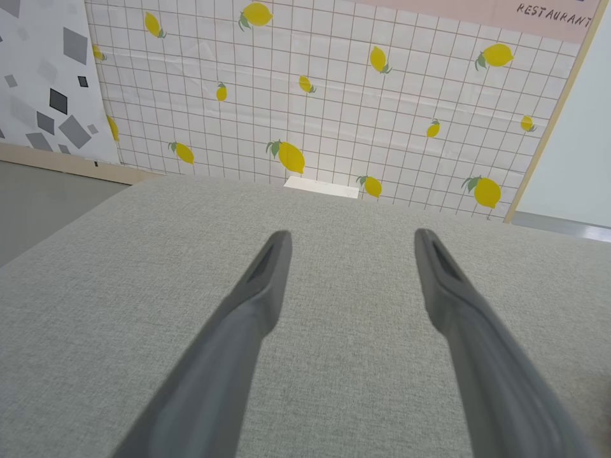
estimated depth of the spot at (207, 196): 403 millimeters.
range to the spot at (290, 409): 185 millimeters.
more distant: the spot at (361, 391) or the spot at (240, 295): The spot at (361, 391).
